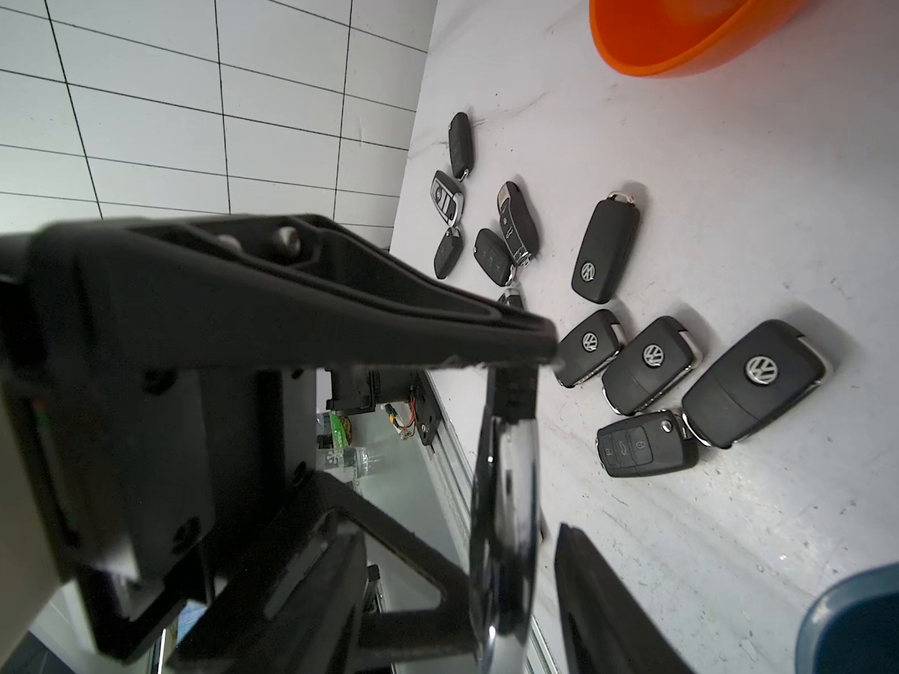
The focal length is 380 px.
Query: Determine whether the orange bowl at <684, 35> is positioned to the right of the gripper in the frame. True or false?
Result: True.
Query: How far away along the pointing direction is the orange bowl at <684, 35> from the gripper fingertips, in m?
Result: It's 0.186 meters.
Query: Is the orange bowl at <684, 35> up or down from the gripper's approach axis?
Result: Go up.
